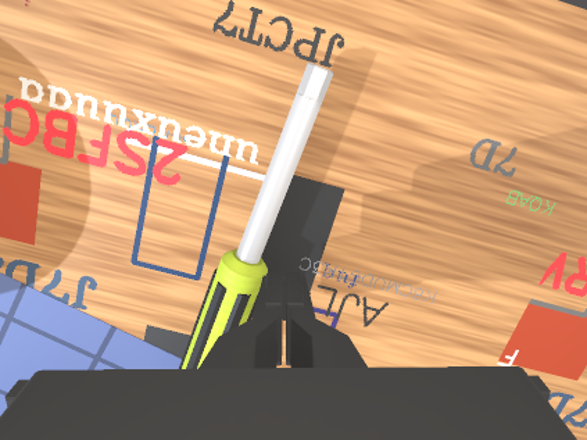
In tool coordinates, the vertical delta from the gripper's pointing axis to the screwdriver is 1.4 centimetres up.
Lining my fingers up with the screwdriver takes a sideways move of 1.3 centimetres left.
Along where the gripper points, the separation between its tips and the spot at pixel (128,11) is 1.9 centimetres.
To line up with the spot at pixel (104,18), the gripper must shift left.
